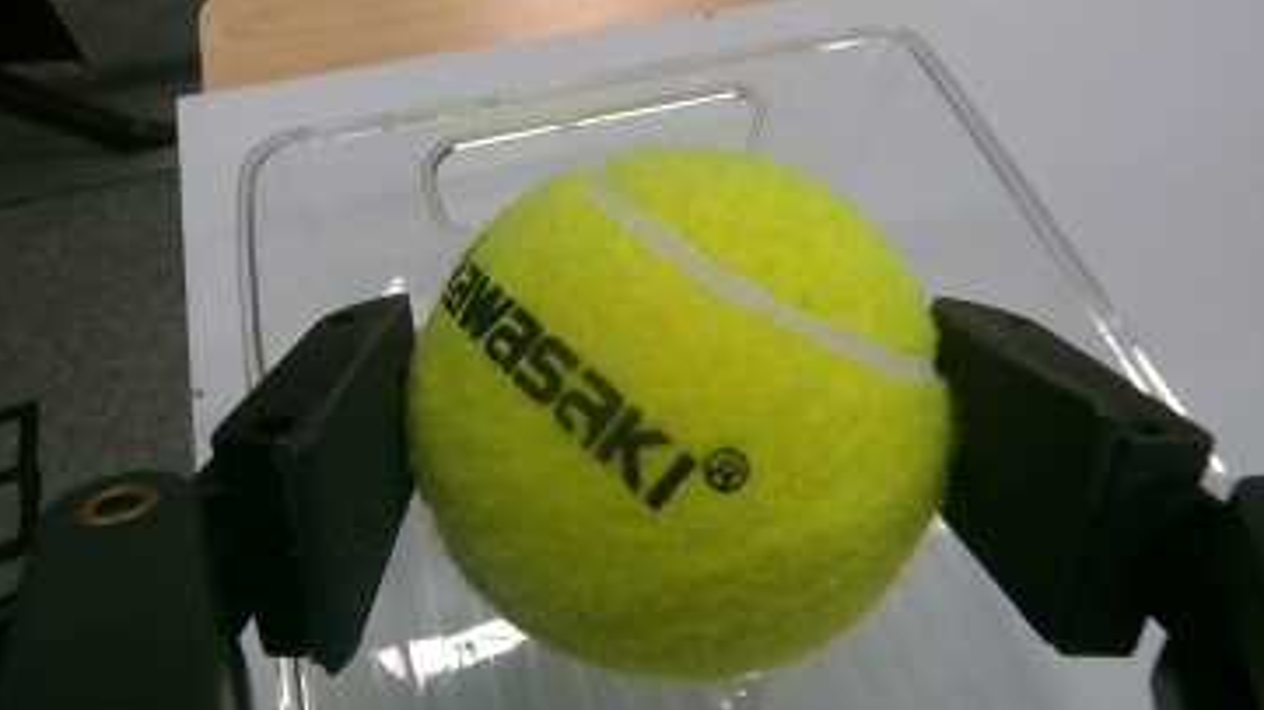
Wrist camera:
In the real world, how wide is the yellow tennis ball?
My estimate is 6.7 cm.
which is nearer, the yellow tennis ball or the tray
Should be the yellow tennis ball.
